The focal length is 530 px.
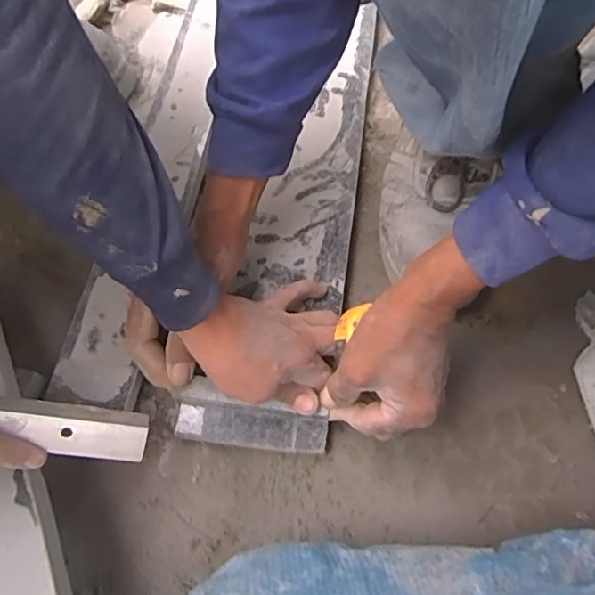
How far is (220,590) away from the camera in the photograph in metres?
0.30

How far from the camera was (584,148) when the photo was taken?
0.920 feet

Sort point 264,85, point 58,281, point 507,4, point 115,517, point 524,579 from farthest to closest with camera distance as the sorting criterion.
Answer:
point 58,281, point 115,517, point 264,85, point 524,579, point 507,4

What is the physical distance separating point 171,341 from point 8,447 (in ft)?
0.43

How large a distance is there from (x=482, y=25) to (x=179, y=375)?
12.26 inches

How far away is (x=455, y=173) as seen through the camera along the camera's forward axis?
1.488 ft

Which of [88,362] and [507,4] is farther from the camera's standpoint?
[88,362]

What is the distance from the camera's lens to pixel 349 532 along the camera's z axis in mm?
404

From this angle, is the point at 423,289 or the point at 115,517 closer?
the point at 423,289

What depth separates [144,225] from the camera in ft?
1.02

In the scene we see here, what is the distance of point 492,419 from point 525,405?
0.03 meters

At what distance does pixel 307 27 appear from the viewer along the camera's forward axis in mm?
371

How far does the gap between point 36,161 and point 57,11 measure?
2.93 inches

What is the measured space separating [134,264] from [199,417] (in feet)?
0.52

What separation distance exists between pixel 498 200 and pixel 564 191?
37 mm

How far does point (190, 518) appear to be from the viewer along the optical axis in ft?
1.35

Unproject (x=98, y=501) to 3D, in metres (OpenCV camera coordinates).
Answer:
(-0.162, 0.165, 0.428)

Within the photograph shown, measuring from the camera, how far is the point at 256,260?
48.3 cm

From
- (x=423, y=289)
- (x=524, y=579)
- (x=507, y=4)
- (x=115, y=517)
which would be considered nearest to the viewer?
(x=507, y=4)

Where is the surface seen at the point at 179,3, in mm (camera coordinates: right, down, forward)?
(-148, -368, 660)

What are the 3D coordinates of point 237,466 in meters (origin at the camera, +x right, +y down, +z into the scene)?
(-0.049, 0.136, 0.426)

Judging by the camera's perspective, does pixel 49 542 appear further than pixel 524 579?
Yes

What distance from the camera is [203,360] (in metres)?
0.35
